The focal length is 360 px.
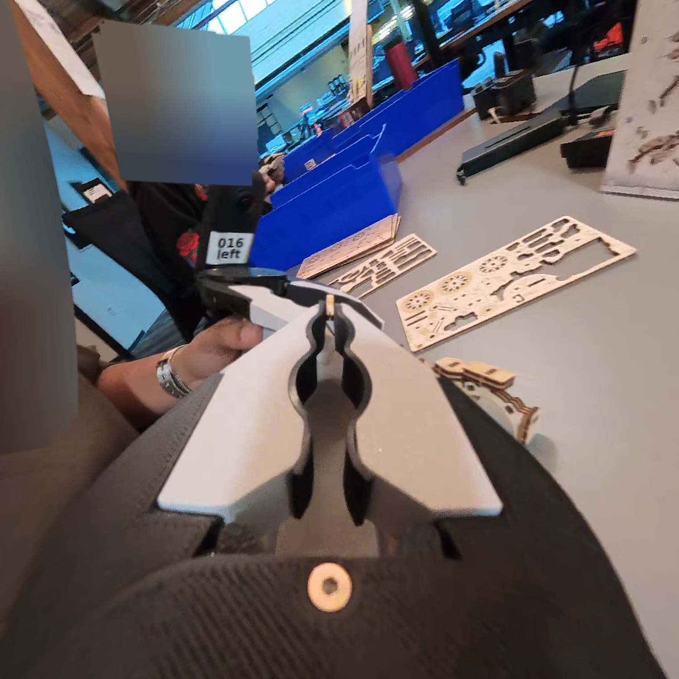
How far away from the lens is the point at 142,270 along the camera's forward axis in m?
1.218

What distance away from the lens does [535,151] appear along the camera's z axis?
0.475 metres

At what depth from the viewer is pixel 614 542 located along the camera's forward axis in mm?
144

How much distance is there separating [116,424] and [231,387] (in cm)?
27.8

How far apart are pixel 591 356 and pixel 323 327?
17.1cm

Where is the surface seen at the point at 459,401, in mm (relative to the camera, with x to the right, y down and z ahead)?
(29, 15, 87)

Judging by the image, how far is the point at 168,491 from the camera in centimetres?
6.6

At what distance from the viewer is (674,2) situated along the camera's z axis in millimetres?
244

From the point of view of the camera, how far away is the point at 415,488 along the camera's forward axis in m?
0.067

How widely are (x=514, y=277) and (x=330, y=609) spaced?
30.2 cm

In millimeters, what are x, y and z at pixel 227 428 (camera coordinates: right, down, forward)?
(-25, 19, 78)

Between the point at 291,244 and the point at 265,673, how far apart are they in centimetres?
61.3

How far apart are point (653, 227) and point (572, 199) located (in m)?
0.099

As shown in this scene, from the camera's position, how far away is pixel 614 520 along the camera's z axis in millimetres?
149

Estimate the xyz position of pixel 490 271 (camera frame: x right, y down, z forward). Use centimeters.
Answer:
(13.2, -6.0, 32.3)

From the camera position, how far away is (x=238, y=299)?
0.240m

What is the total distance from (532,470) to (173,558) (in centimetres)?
6.6

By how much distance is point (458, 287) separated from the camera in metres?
0.327
